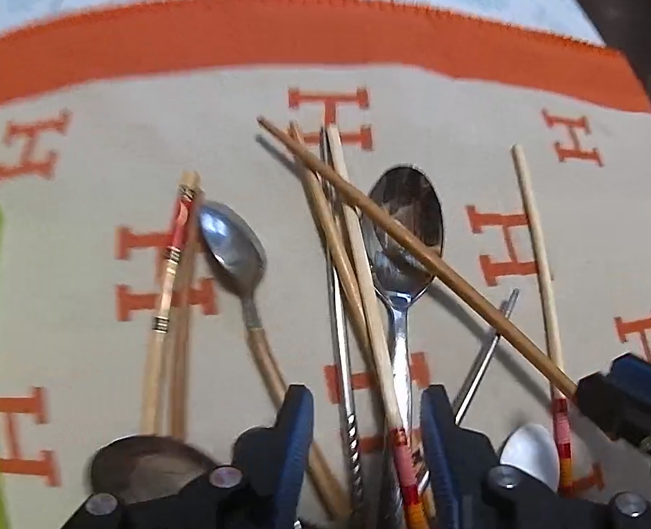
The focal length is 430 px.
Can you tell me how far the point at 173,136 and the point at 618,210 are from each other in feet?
0.922

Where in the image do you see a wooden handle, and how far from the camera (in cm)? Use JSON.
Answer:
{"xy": [268, 365], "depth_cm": 17.0}

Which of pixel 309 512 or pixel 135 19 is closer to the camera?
pixel 309 512

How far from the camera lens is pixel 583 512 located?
0.058 meters

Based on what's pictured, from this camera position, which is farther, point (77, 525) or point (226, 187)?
point (226, 187)

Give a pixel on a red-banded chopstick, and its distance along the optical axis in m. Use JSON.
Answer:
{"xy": [414, 510], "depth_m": 0.140}

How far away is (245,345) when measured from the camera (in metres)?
0.176

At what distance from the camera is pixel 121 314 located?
172 mm

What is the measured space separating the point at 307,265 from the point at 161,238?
0.069 metres

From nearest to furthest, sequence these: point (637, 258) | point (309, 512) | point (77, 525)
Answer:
point (77, 525)
point (309, 512)
point (637, 258)

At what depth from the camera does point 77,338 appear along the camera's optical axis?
0.165 metres

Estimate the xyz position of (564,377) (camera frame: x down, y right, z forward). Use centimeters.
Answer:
(5.2, 10.9, 16.8)

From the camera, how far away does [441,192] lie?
21.6 centimetres

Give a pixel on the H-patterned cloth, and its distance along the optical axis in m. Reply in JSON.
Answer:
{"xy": [69, 276], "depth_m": 0.173}

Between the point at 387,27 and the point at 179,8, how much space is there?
5.67 inches

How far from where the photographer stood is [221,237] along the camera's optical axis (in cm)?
17.8

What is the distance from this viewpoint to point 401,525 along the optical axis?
153 millimetres

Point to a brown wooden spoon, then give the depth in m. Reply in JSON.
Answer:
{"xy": [145, 469], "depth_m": 0.120}

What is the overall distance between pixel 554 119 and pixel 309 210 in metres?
0.192

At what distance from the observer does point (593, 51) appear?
0.979 ft

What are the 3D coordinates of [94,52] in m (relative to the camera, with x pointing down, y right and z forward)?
(-0.136, -0.152, 0.220)
